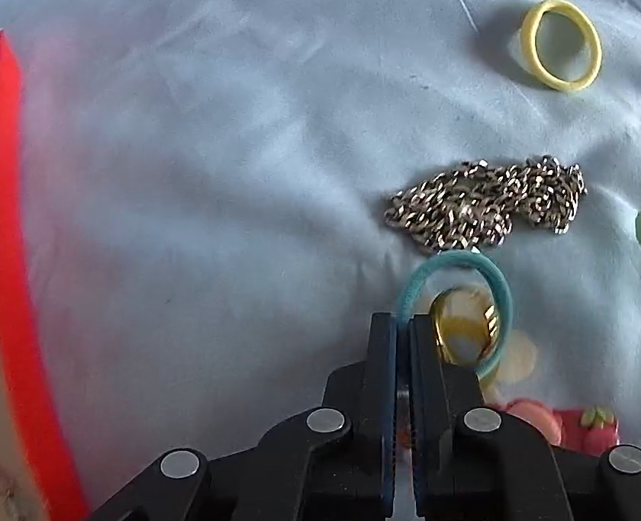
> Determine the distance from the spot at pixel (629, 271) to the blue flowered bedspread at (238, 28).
Roughly 17.0 cm in a straight line.
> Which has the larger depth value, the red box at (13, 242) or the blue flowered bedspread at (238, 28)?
That would be the blue flowered bedspread.
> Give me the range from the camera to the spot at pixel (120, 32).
The depth is 16.9 cm.
